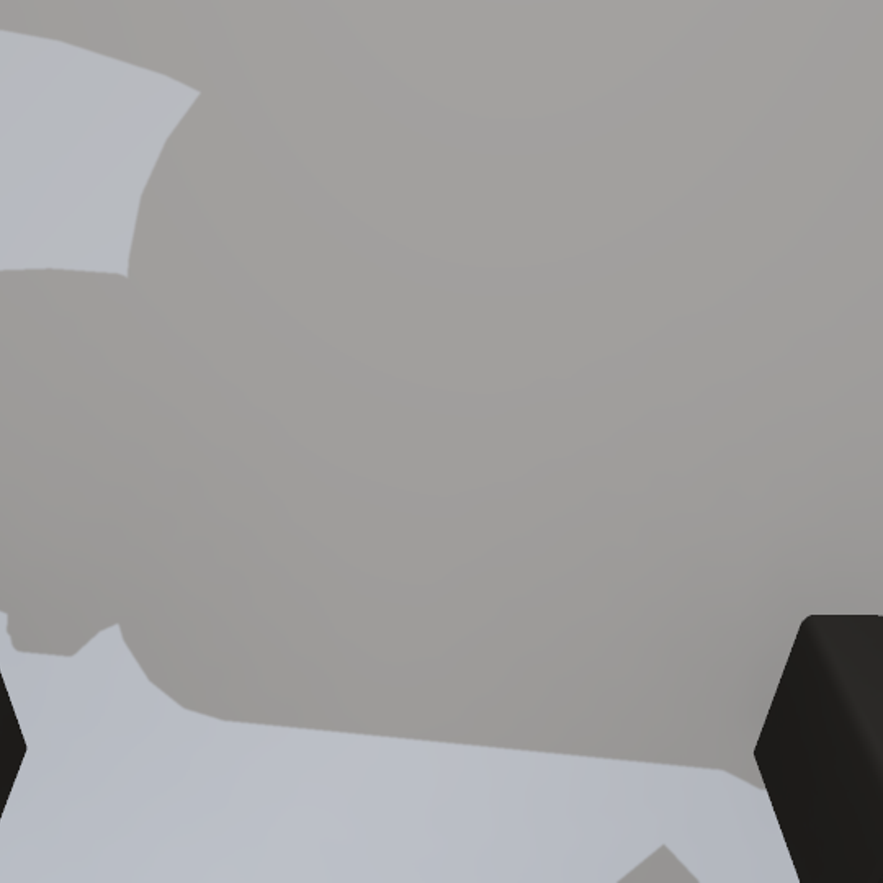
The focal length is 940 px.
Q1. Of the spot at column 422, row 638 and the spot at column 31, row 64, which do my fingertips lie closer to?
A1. spot at column 422, row 638

